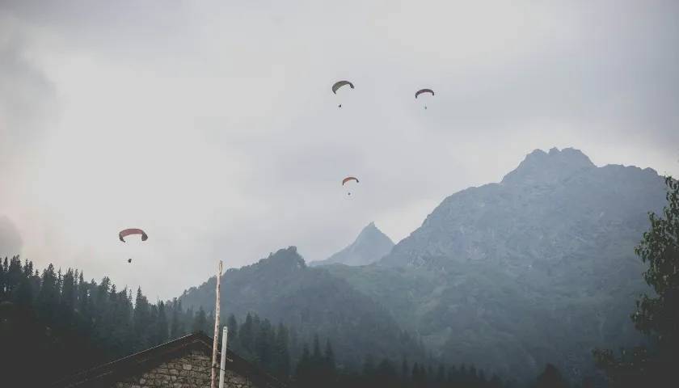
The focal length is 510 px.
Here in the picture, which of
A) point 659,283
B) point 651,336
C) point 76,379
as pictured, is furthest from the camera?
point 651,336

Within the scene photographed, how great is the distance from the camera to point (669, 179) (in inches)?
916

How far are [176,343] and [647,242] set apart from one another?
21.7 metres

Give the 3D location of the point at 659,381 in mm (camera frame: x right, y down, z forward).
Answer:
(14259, 8346, 22859)

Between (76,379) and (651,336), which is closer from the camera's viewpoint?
(76,379)

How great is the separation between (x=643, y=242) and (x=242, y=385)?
19103mm

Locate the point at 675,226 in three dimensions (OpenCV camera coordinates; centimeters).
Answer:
(1486, 145, 2267)

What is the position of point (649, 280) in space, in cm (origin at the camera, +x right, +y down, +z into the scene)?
(1413, 396, 2336)

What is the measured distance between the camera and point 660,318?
2238 cm

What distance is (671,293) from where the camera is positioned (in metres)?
22.1

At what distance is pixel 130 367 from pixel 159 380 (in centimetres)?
124

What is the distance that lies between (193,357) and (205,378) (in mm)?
987

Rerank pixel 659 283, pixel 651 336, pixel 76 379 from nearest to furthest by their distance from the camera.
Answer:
pixel 76 379
pixel 659 283
pixel 651 336

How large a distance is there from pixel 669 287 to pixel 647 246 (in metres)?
2.14

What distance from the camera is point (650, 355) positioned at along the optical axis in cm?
2391

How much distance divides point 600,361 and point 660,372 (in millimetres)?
2344

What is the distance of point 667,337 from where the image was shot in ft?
73.7

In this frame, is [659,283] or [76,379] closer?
[76,379]

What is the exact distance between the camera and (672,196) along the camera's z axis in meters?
23.3

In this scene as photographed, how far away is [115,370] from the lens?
64.5 feet

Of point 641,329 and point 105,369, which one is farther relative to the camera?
point 641,329

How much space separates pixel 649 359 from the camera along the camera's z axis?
77.9 feet

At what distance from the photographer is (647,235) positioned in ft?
76.4
